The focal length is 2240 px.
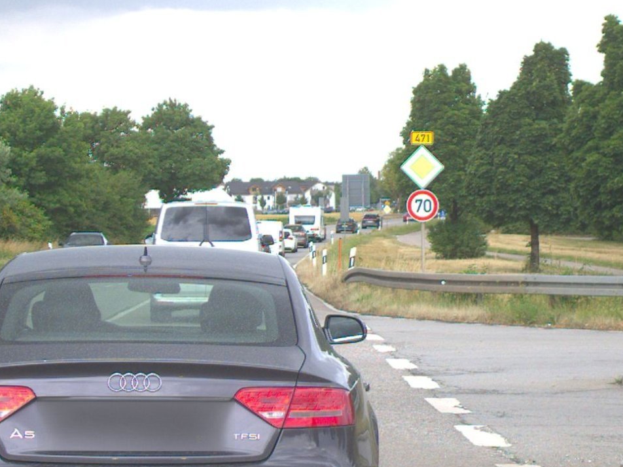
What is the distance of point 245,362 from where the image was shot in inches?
310

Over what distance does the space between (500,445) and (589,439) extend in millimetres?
900

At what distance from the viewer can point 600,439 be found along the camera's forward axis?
52.9ft

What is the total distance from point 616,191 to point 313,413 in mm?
73204

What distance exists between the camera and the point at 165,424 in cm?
780

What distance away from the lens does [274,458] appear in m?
7.74

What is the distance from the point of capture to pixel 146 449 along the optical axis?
7.78 m

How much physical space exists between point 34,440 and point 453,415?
10.7 m

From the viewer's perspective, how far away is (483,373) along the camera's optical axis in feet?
76.5

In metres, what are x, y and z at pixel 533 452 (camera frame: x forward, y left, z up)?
(15.14, -1.49, -1.47)

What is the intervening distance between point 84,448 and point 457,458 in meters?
7.10

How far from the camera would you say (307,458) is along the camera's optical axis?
7.78 meters

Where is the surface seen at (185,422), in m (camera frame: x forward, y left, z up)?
(7.74, 0.43, -0.65)

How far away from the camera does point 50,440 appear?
7.72m

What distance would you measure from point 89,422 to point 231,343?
63cm

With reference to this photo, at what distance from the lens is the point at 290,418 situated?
7.80m

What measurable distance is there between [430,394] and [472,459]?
569 cm

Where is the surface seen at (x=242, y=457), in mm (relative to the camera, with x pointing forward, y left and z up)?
(7722, 238, -768)
